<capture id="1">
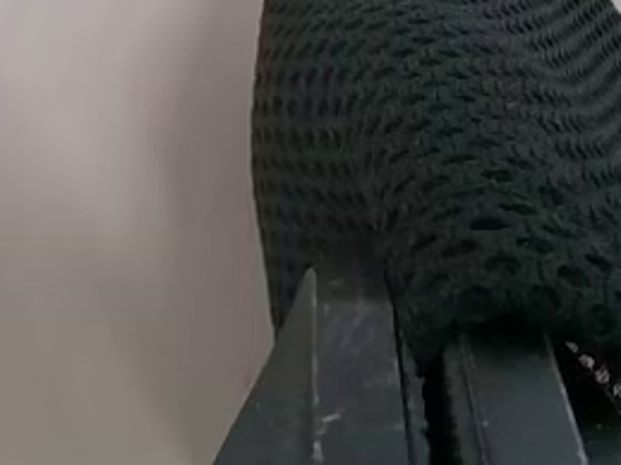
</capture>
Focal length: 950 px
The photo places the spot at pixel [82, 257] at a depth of 15.3cm.
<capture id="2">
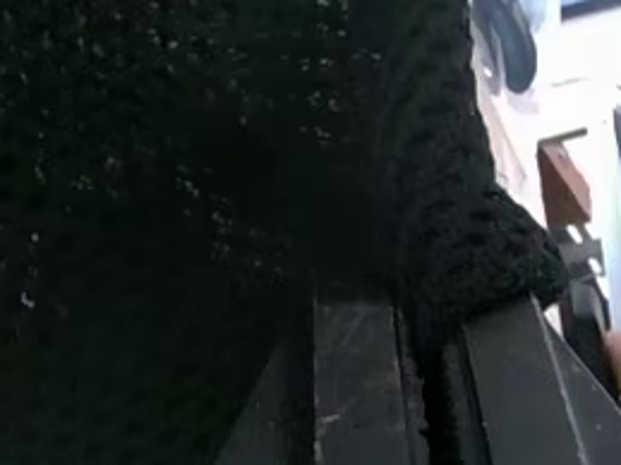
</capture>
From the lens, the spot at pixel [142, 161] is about 10.5cm away.
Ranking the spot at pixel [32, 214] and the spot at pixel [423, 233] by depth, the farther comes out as the spot at pixel [32, 214].
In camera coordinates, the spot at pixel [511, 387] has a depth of 7.0cm.
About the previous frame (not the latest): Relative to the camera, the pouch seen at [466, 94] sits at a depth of 10.2cm.
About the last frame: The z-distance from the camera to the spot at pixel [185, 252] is 10.7cm.
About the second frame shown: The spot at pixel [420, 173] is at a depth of 8.7cm.
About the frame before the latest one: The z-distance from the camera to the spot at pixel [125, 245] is 15.8cm.
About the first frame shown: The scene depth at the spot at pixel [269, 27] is 14.4cm.
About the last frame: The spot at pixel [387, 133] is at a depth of 9.1cm.
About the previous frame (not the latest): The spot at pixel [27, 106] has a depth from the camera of 16.2cm.
